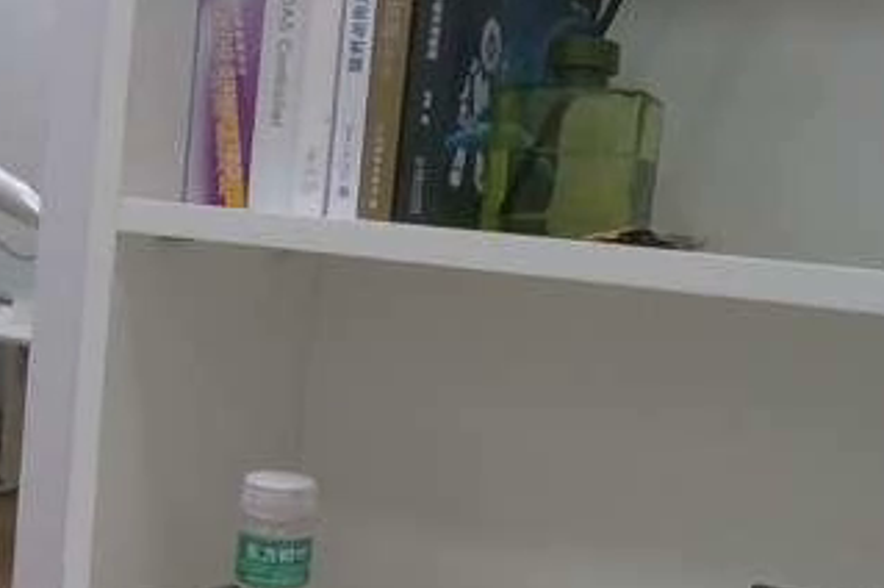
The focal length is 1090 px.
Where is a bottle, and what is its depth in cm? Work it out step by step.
Position in the image: (577, 140)
Edge pixels: (492, 129), (658, 144)
Span in pixels = √((658 - 492)² + (144 - 129)²) = 167 px
Actual span ≈ 9.4 cm
Distance from the camera = focal length × actual span / span in pixels = 1090 × 9.4 / 167 = 61.4 cm
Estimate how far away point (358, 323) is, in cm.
79.9
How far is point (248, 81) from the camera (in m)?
0.62
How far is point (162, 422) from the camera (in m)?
0.65
